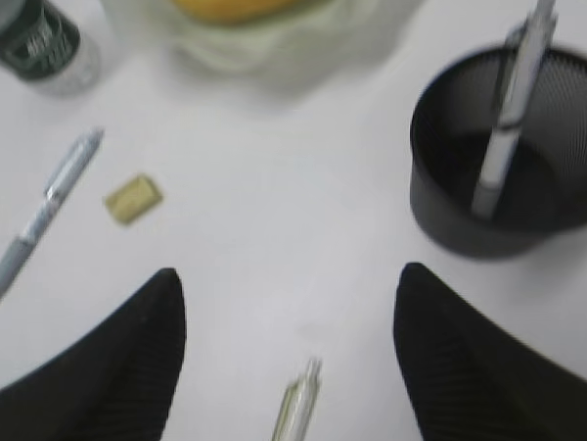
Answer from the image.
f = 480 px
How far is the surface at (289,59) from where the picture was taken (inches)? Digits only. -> 12.3
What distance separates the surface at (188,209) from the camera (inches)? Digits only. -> 11.9
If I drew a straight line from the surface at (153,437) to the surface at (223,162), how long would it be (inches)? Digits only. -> 8.7
